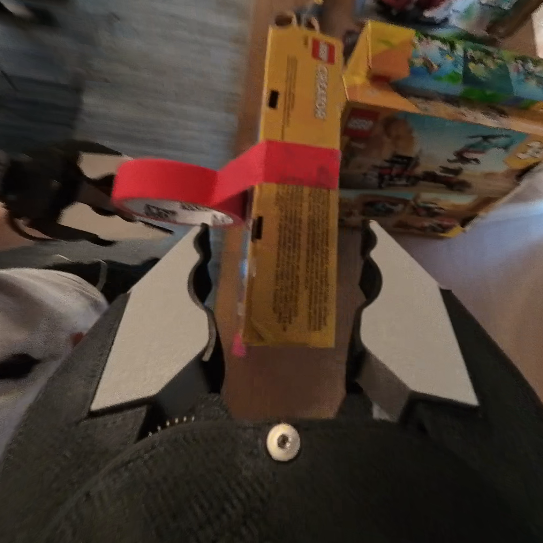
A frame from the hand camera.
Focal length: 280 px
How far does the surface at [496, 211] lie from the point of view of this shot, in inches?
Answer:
about 18.4 inches
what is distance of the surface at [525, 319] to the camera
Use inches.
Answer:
about 17.9 inches
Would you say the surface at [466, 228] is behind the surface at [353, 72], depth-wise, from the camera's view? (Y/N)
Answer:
Y
